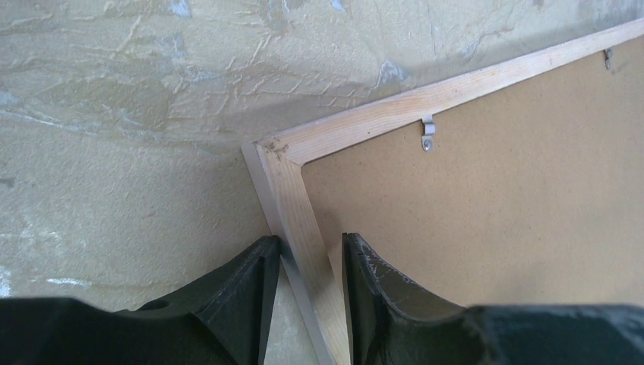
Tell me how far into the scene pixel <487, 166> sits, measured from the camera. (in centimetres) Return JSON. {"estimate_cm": 21}
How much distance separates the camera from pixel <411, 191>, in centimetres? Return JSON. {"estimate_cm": 19}
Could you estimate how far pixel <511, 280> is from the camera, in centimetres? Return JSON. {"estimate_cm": 23}
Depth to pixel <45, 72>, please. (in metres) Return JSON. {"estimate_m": 0.11}
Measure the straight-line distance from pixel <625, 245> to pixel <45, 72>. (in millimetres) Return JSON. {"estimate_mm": 445}
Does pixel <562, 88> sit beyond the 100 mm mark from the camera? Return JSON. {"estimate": true}
